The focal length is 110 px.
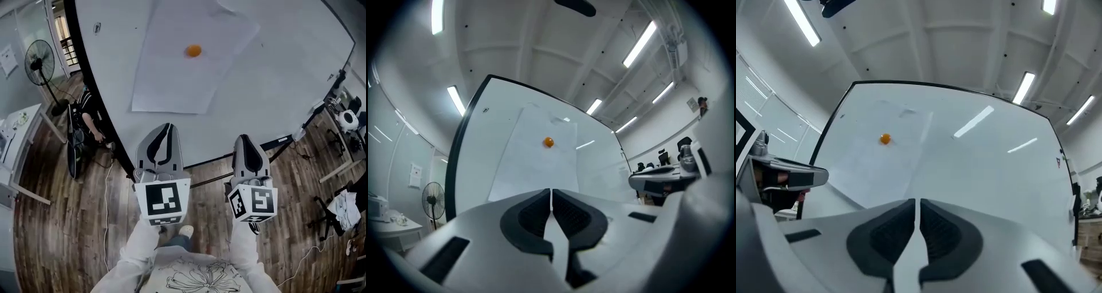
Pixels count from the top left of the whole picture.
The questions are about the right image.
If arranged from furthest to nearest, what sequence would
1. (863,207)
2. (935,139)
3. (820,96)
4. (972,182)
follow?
(820,96)
(935,139)
(972,182)
(863,207)

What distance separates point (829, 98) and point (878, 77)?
5.411 feet

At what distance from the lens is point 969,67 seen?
7.190ft

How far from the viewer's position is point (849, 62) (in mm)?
1852

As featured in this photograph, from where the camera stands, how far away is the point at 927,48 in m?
1.887

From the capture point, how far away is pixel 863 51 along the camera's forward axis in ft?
5.982

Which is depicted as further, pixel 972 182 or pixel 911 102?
pixel 911 102

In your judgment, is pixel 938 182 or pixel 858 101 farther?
pixel 858 101

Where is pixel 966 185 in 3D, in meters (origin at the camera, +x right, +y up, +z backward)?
(0.121, -0.100, -0.255)

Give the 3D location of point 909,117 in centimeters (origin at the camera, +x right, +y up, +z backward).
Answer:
(-3.1, 9.2, -33.8)

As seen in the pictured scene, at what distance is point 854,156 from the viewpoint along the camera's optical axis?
264 millimetres

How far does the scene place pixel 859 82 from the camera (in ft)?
1.411

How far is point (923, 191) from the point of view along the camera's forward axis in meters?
0.241

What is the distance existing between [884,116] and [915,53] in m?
2.542

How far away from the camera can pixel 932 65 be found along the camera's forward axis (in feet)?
7.460

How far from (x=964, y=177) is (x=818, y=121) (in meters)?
3.937

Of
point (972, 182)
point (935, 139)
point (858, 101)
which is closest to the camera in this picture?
point (972, 182)

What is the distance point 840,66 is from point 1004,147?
3380 mm

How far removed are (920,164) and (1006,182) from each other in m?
0.271

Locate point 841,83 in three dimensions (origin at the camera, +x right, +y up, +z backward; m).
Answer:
(-2.130, 1.764, -2.315)

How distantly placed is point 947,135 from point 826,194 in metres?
0.377

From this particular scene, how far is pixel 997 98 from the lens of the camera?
0.457 m

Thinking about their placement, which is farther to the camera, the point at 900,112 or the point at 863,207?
the point at 900,112
